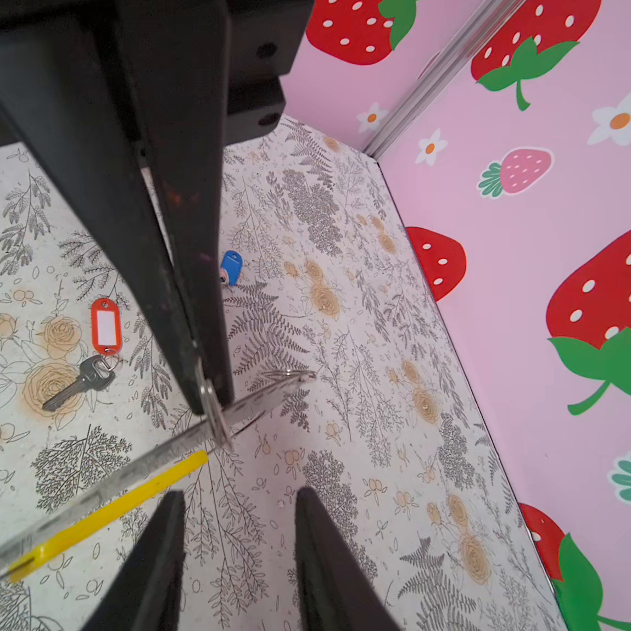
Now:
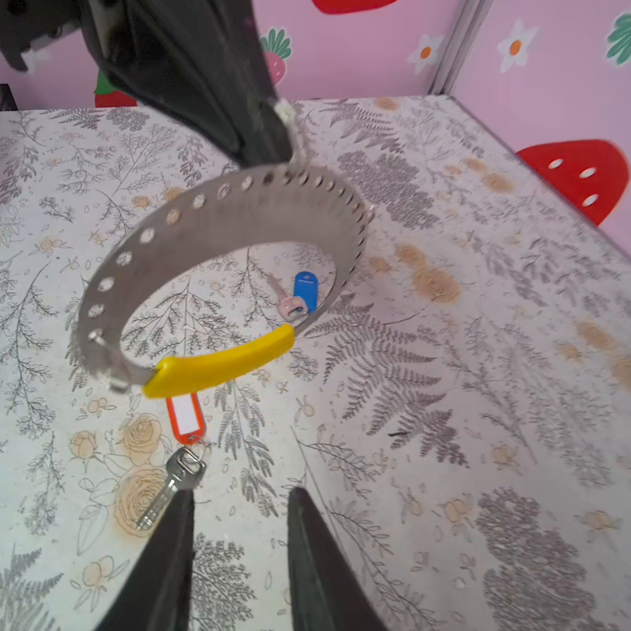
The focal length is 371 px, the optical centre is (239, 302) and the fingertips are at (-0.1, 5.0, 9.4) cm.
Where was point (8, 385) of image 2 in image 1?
out of view
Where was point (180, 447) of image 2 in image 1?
[96, 354]
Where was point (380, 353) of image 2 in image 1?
[273, 335]
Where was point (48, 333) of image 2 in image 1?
out of view
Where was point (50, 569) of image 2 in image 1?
out of view
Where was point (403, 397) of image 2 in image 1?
[280, 372]
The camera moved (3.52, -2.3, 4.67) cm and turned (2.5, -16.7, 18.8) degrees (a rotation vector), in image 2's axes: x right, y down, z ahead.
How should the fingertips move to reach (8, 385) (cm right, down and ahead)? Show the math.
In image 1: out of view, so can't triangulate
Estimated depth ≈ 27.8 cm
Right of the camera ≈ -17.4 cm
Down from the camera ≈ 5.9 cm
Offset = (right, down, depth) - fingertips = (-17.4, 5.9, 27.8) - (-0.1, 5.0, 9.4) = (-17.3, 0.9, 18.4) cm
Between the fingers? no
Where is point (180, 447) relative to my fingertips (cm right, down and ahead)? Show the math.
In image 1: (96, 354)
Lens distortion: small, but non-square pixels can throw off triangulation
Estimated depth ≈ 25.8 cm
Right of the camera ≈ -4.1 cm
Down from the camera ≈ 9.5 cm
Offset = (right, down, depth) - fingertips = (-4.1, 9.5, 25.8) - (-0.1, 5.0, 9.4) = (-4.0, 4.5, 16.4) cm
Between the fingers? no
